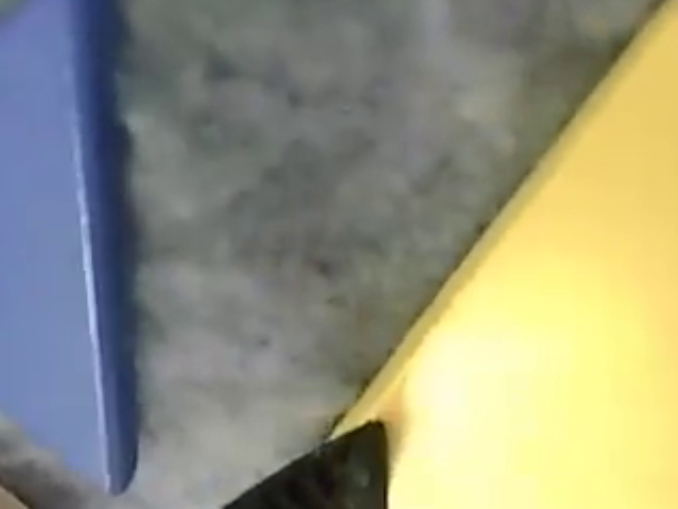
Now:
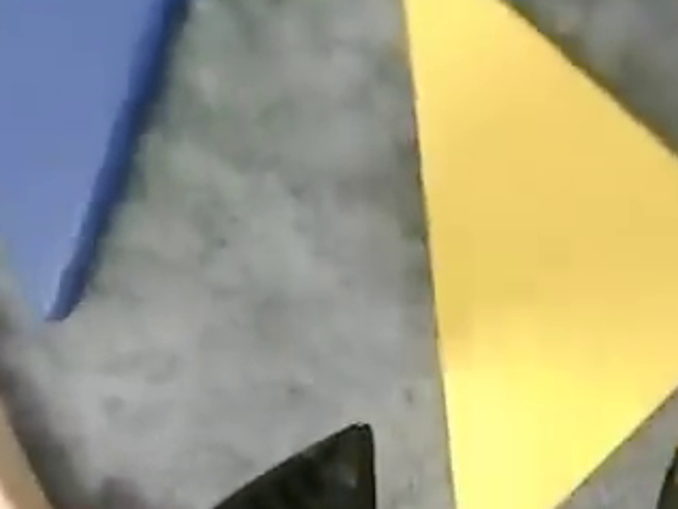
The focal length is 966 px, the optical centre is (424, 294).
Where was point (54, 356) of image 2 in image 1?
[134, 501]
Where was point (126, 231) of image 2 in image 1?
[156, 369]
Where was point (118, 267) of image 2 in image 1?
[164, 402]
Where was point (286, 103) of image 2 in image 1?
[274, 179]
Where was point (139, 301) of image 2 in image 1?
[200, 427]
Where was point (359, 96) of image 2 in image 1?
[352, 145]
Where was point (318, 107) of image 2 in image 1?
[311, 172]
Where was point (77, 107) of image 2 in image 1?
[51, 275]
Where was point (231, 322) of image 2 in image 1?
[303, 417]
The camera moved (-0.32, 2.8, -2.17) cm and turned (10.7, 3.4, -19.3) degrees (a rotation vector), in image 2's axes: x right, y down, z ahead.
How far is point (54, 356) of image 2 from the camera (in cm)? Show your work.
Match in image 1: (134, 501)
Lens distortion: small
Without the rotation = (134, 501) rotated by (-10.7, -3.4, 19.3) degrees = (-33, 574)
Disparity in y = 574 − 356 = 218 px
Pixels from centre = 574 − 294 = 280 px
Depth = (focal length × move down − pixels from centre × move ahead) / disparity = (966 × 2.8 − 280 × (-2.17)) / 218 = (2704.8 − (-607.6)) / 218 = 3312.4 / 218 = 15.2 cm
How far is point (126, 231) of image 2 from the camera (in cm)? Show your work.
Match in image 1: (156, 369)
Lens distortion: small
Without the rotation = (156, 369) rotated by (-10.7, -3.4, 19.3) degrees = (46, 447)
Disparity in y = 447 − 231 = 216 px
Pixels from centre = 447 − 294 = 153 px
Depth = (focal length × move down − pixels from centre × move ahead) / disparity = (966 × 2.8 − 153 × (-2.17)) / 216 = (2704.8 − (-332.01)) / 216 = 3036.81 / 216 = 14.1 cm
